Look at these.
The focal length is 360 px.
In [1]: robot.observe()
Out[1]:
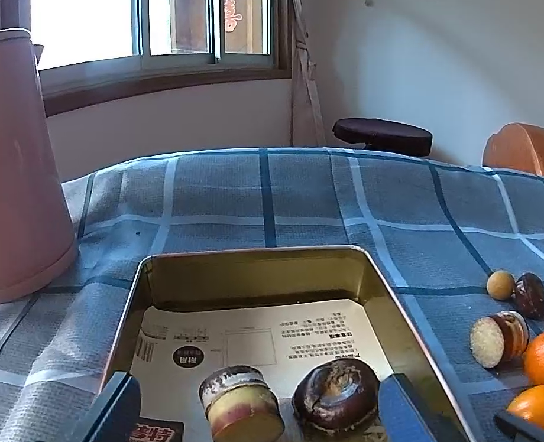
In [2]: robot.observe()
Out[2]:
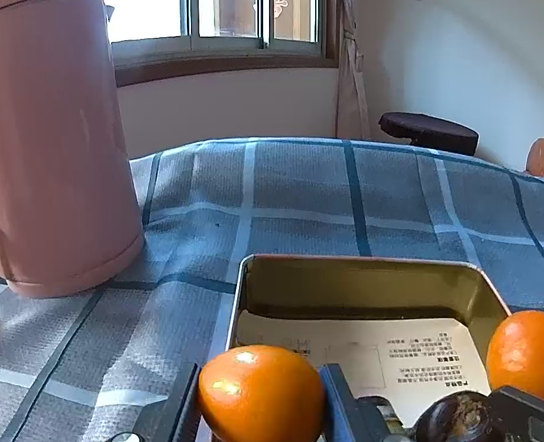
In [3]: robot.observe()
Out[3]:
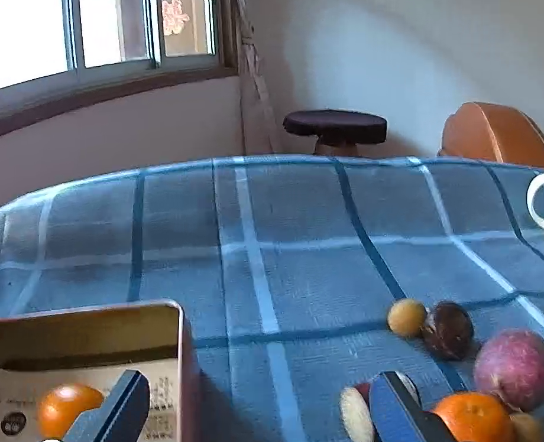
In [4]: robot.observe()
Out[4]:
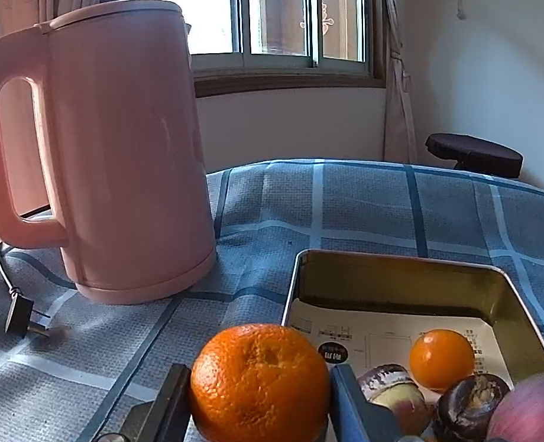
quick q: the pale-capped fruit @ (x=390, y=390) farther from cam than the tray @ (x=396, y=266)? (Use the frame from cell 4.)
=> No.
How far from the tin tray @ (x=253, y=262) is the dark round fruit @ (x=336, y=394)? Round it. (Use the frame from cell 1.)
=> 0.1 m.
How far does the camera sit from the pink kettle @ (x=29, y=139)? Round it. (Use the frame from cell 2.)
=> 0.2 m.
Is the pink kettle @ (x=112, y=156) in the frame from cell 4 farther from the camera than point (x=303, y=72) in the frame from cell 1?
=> No.
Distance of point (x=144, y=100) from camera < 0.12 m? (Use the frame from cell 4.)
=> No.
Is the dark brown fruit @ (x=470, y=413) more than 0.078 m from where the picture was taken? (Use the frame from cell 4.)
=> Yes.
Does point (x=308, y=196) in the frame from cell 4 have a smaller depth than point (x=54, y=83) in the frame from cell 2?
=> No.
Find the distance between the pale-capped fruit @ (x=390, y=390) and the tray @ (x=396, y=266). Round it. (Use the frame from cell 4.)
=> 0.1 m.
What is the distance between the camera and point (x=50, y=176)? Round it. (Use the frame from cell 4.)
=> 0.2 m.
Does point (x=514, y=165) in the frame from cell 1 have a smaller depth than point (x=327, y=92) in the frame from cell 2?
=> Yes.
